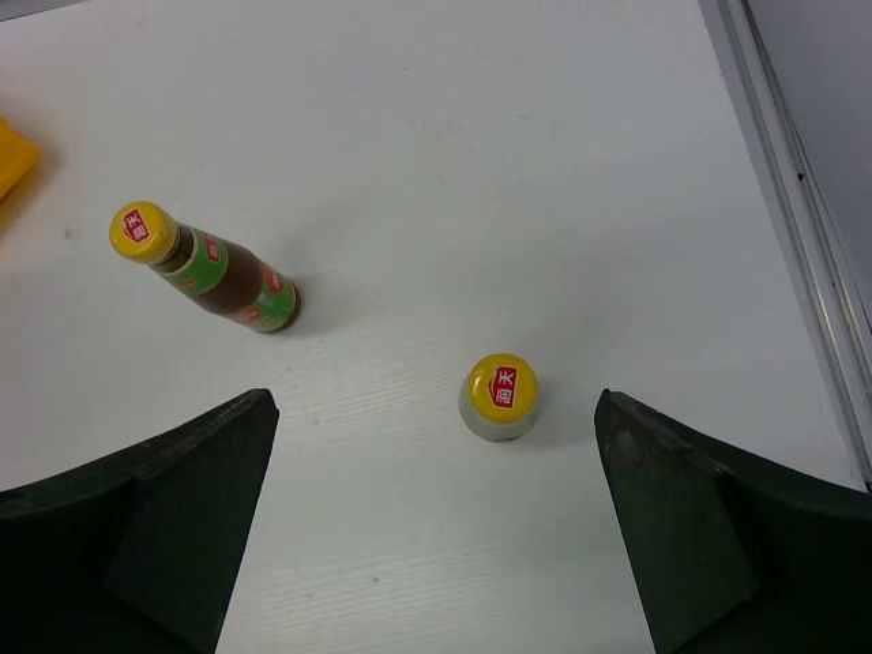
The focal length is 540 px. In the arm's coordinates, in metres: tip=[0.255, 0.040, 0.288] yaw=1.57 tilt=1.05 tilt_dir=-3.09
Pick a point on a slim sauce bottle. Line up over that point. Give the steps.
Slim sauce bottle: pixel (207, 266)
Spot straight below the gripper: (474, 419)
Offset right in the image ≈ -0.154 m
Offset up in the image ≈ 0.091 m
Image right, in the arm's axes = (cos(yaw), sin(yaw)) = (cos(1.57), sin(1.57)) = (0.001, 1.000)
Image up, in the arm's axes = (-sin(yaw), cos(yaw)) = (-1.000, 0.001)
Move = offset right * image right + offset up * image up = -0.154 * (0.001, 1.000) + 0.091 * (-1.000, 0.001) = (-0.091, -0.154) m
Target = tip + move = (0.255, 0.040) + (-0.091, -0.154) = (0.164, -0.114) m
Distance to move = sqrt((-0.091)^2 + (-0.154)^2) = 0.179 m
Lined up to begin with (within 0.02 m)? 0.179 >= 0.02, so no
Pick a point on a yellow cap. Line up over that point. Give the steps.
Yellow cap: pixel (143, 232)
Spot straight below the gripper: (474, 419)
Offset right in the image ≈ -0.165 m
Offset up in the image ≈ 0.095 m
Image right, in the arm's axes = (cos(yaw), sin(yaw)) = (cos(1.57), sin(1.57)) = (0.001, 1.000)
Image up, in the arm's axes = (-sin(yaw), cos(yaw)) = (-1.000, 0.001)
Move = offset right * image right + offset up * image up = -0.165 * (0.001, 1.000) + 0.095 * (-1.000, 0.001) = (-0.095, -0.165) m
Target = tip + move = (0.255, 0.040) + (-0.095, -0.165) = (0.160, -0.125) m
Distance to move = sqrt((-0.095)^2 + (-0.165)^2) = 0.190 m
Lined up to begin with (within 0.02 m)? 0.190 >= 0.02, so no
